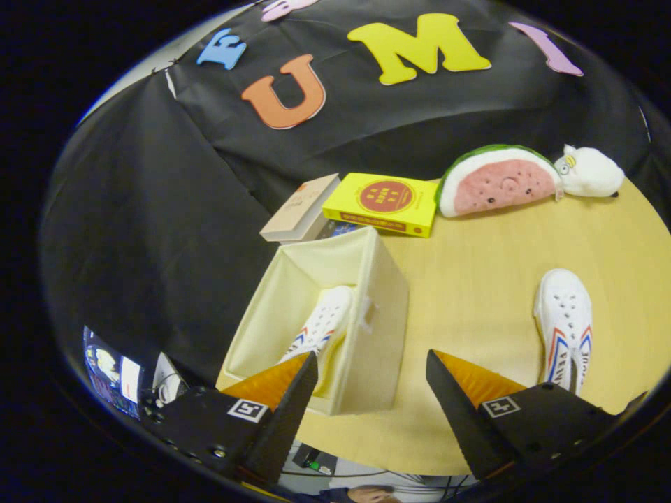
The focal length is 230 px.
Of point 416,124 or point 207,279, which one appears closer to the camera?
point 416,124

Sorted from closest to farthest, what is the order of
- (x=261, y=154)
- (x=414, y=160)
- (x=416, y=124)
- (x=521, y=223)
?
1. (x=521, y=223)
2. (x=416, y=124)
3. (x=414, y=160)
4. (x=261, y=154)

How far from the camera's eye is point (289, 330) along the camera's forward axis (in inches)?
14.79

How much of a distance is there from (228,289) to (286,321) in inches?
27.92

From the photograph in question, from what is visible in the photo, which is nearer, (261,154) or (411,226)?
(411,226)

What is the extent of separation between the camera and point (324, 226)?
0.572 metres

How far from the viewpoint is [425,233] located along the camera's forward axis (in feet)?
1.479

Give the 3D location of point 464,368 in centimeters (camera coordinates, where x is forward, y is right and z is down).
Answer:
(9.6, 7.1, 7.8)

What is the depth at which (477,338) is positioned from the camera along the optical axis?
25.6cm

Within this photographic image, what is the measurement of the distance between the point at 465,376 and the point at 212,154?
1131mm

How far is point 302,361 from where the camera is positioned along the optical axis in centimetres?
12.8

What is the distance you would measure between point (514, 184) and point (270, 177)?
88.6 cm

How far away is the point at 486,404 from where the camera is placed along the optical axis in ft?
0.173

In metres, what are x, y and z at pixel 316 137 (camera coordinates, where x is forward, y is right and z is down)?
(0.714, -0.088, -0.466)

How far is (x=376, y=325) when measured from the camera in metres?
0.243

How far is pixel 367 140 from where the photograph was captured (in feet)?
2.195

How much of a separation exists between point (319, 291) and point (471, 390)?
0.398 m

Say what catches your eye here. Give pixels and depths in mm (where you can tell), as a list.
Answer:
- open cream fabric storage box (369, 349): 217 mm
- yellow book (386, 202): 499 mm
- round pale wooden table (481, 293): 305 mm
- plush watermelon slice (498, 180): 340 mm
- white plush toy (589, 172)
